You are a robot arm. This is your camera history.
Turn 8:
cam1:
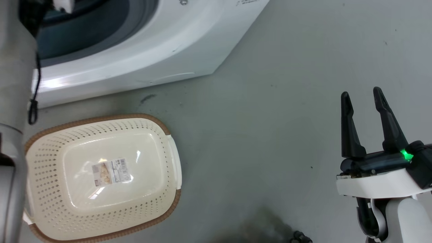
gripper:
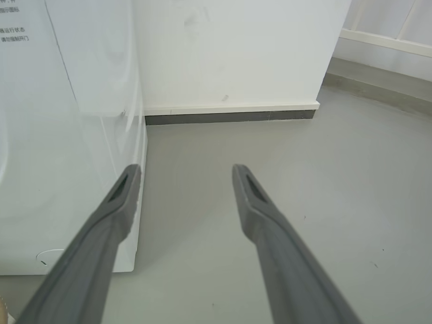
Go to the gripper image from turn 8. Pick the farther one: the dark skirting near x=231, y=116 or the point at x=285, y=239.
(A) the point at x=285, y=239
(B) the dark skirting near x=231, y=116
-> B
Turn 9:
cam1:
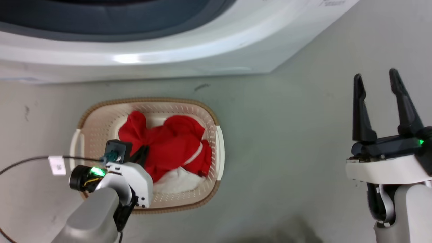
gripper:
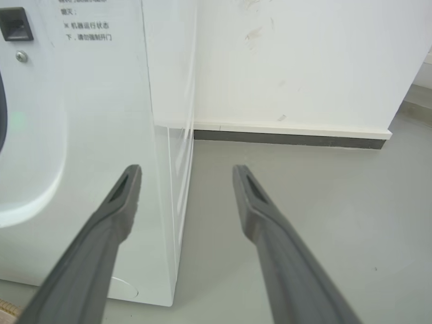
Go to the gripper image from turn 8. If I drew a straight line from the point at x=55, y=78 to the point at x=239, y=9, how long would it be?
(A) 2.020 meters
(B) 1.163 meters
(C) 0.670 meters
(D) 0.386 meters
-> C
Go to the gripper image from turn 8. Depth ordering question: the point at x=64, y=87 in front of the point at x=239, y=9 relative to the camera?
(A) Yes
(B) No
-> A
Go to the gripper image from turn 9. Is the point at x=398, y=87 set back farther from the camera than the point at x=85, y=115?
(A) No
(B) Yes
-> B
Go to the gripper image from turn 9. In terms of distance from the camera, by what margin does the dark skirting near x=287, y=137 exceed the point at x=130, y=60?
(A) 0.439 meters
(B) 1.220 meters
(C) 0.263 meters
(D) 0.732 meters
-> D
